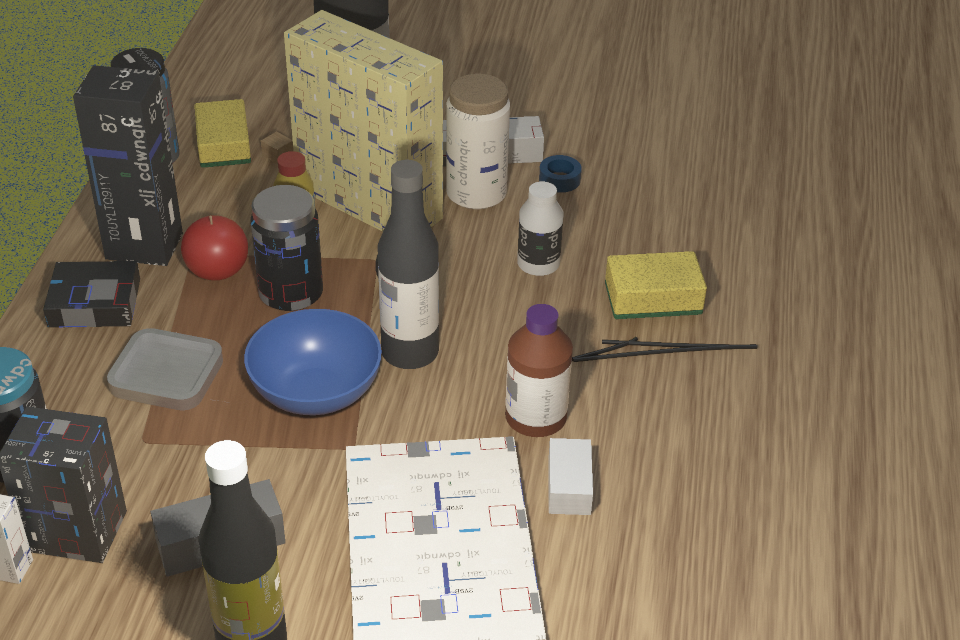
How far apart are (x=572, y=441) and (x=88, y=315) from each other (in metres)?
0.53

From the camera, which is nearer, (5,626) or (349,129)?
(5,626)

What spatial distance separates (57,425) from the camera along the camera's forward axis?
1.25 metres

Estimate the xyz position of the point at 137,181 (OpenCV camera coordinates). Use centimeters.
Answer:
(-36.2, -14.6, 153.4)

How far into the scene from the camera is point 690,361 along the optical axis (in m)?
1.51

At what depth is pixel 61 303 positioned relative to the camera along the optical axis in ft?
4.98

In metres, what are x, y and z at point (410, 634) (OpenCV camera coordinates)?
(-0.059, 0.265, 1.223)

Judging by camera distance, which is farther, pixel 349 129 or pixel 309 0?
pixel 309 0

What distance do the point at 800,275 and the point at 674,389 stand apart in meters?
0.24

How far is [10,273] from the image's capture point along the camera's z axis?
8.549ft

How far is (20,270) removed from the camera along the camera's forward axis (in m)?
2.61

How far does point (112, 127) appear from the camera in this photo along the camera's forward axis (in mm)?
1492

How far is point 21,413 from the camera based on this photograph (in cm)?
131.3

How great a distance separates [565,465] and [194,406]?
37.7 cm

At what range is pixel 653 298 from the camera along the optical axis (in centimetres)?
154.1

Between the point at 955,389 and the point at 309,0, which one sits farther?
the point at 309,0

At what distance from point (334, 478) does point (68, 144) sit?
1747 mm
